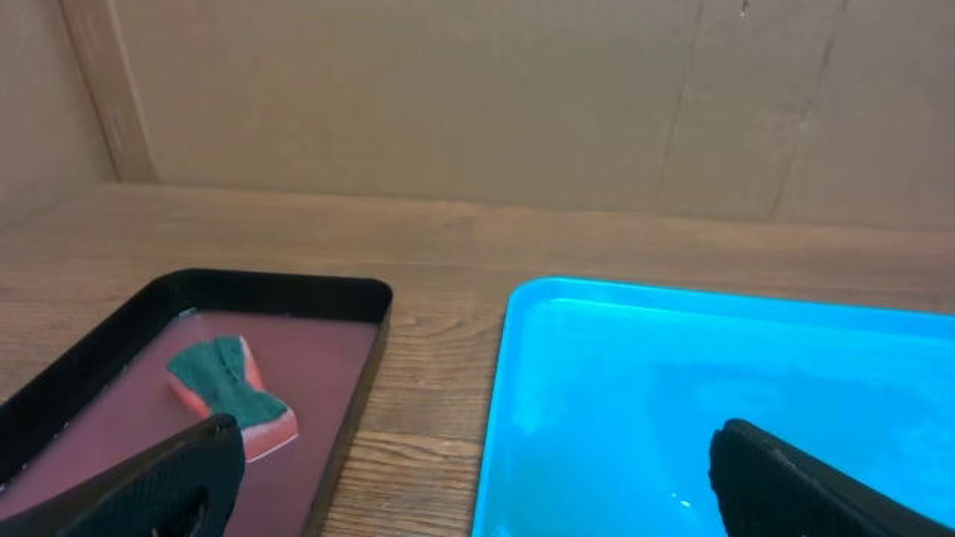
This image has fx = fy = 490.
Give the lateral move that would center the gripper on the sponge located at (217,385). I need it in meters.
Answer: 0.160 left
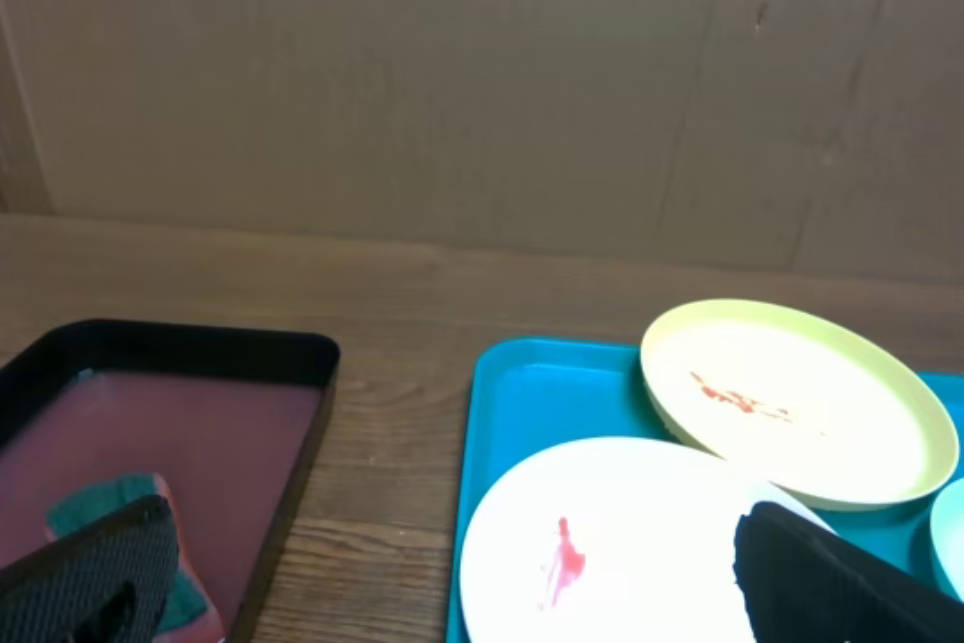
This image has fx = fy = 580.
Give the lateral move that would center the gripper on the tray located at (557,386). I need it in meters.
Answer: 0.070 right
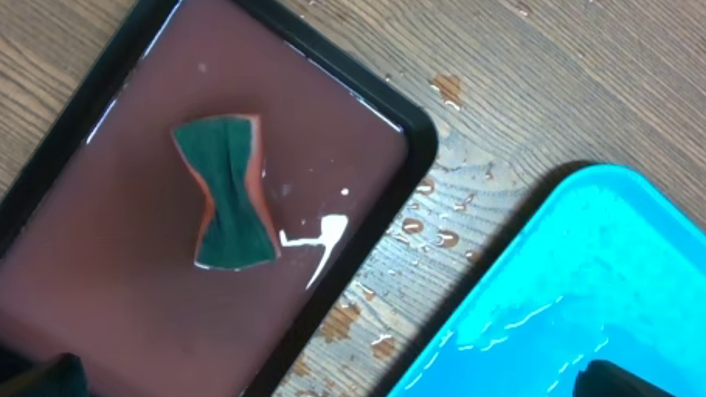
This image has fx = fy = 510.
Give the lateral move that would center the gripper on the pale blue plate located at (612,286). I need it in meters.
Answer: 0.205 right
